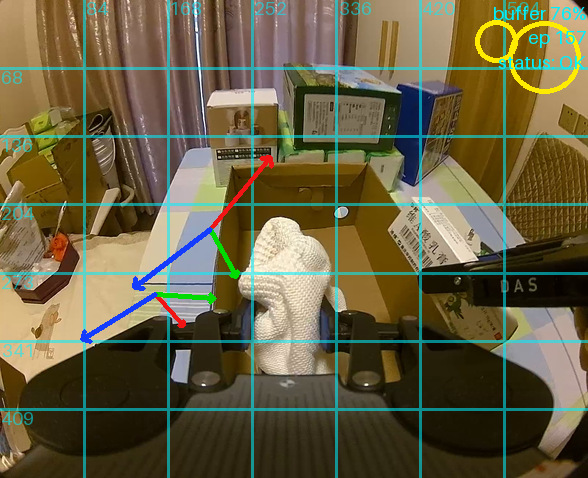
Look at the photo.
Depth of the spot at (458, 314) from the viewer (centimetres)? Roughly 16.0 cm.
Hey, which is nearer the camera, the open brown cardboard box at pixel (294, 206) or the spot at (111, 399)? The spot at (111, 399) is in front.
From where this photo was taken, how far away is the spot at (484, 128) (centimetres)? I'd say 72.9 cm.
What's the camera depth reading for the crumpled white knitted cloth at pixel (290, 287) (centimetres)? That's 12.4 cm.
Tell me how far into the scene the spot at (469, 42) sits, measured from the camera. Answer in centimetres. It's roughly 52.3 cm from the lens.
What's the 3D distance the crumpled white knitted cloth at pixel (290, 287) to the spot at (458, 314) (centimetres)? Approximately 12.8 cm.
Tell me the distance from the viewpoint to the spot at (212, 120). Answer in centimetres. 47.0 cm from the camera.
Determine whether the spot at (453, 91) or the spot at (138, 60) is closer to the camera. The spot at (453, 91) is closest.
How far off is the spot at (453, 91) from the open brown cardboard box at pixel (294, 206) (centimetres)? Around 52.2 cm.
